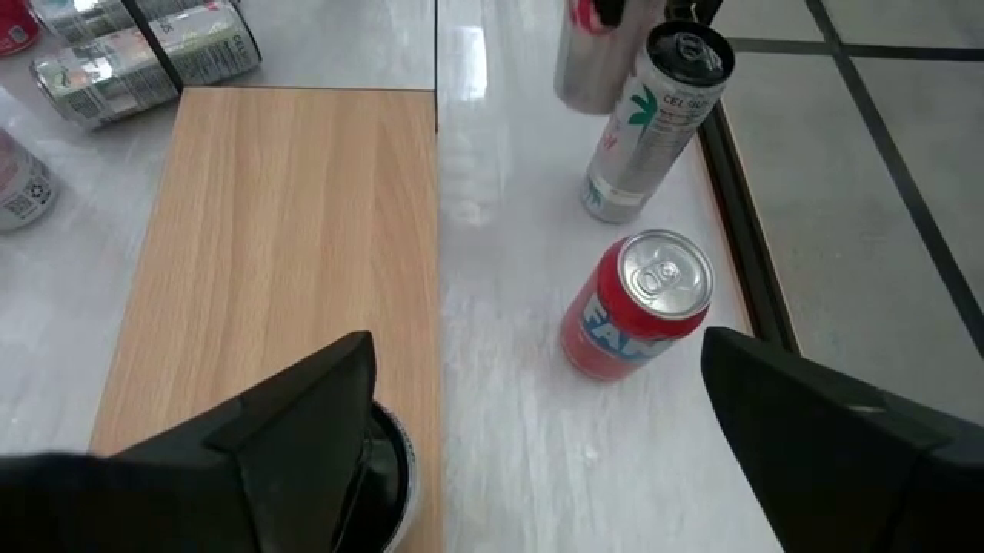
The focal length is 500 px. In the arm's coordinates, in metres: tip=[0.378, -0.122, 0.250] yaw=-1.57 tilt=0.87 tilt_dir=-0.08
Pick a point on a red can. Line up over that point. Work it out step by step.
Red can: pixel (640, 304)
Where the gripper would land: (472, 490)
Error right in the picture ≈ 0.079 m
Error up in the picture ≈ 0.078 m
Picture right, in the arm's axes = (cos(yaw), sin(yaw)) = (cos(-1.57), sin(-1.57)) = (0.001, -1.000)
Picture up, in the arm's axes = (-sin(yaw), cos(yaw)) = (1.000, 0.001)
Move = error right * picture right + error up * picture up = 0.079 * (0.001, -1.000) + 0.078 * (1.000, 0.001) = (0.078, -0.079) m
New position = tip + move = (0.378, -0.122) + (0.078, -0.079) = (0.456, -0.201) m
Distance to move = sqrt(0.078^2 + (-0.079)^2) = 0.111 m
Already lined up (within 0.02 m)? 0.111 >= 0.02, so no
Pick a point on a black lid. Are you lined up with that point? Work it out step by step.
Black lid: pixel (692, 54)
Where the gripper would land: (472, 490)
Error right in the picture ≈ 0.117 m
Error up in the picture ≈ 0.225 m
Picture right, in the arm's axes = (cos(yaw), sin(yaw)) = (cos(-1.57), sin(-1.57)) = (0.001, -1.000)
Picture up, in the arm's axes = (-sin(yaw), cos(yaw)) = (1.000, 0.001)
Move = error right * picture right + error up * picture up = 0.117 * (0.001, -1.000) + 0.225 * (1.000, 0.001) = (0.225, -0.117) m
New position = tip + move = (0.378, -0.122) + (0.225, -0.117) = (0.603, -0.239) m
Distance to move = sqrt(0.225^2 + (-0.117)^2) = 0.254 m
Lined up (within 0.02 m)? 0.254 >= 0.02, so no
